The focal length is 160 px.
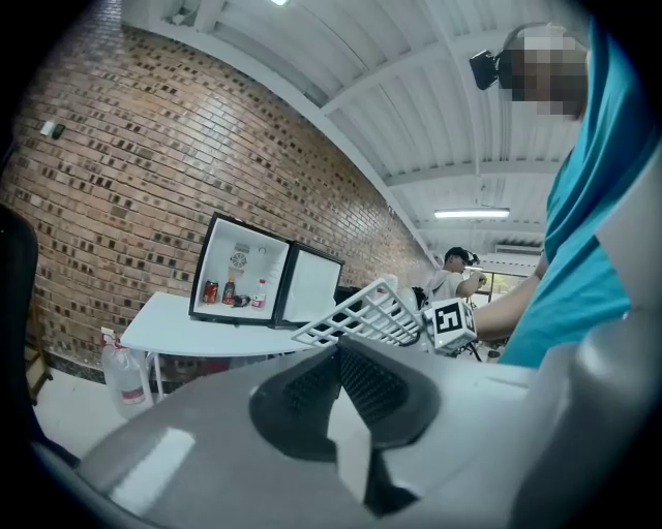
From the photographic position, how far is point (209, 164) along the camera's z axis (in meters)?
0.716

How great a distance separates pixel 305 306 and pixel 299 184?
95.6 centimetres

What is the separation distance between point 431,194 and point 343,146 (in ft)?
5.831

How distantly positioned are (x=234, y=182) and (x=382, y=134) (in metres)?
1.735

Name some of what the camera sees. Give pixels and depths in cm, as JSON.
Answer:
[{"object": "shelf", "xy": [361, 315], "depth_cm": 20.0}, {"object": "fridge", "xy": [242, 277], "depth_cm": 82.3}]

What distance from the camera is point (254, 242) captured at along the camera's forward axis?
847mm

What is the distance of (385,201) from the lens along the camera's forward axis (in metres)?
2.170

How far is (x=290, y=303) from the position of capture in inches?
30.63

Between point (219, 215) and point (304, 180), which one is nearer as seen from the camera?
point (219, 215)

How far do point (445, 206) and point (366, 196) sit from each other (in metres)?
1.786

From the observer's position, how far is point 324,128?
4.148 feet

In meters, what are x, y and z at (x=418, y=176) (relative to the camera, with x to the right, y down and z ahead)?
(1.229, -1.250, 1.903)

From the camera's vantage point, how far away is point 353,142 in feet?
5.573

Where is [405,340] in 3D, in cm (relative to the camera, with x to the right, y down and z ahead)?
(15.9, 16.7, 29.9)

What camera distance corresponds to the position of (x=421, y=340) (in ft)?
0.928

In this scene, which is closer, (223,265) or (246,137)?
(223,265)

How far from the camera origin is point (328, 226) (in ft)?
4.754

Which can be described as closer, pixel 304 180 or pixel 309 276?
pixel 309 276
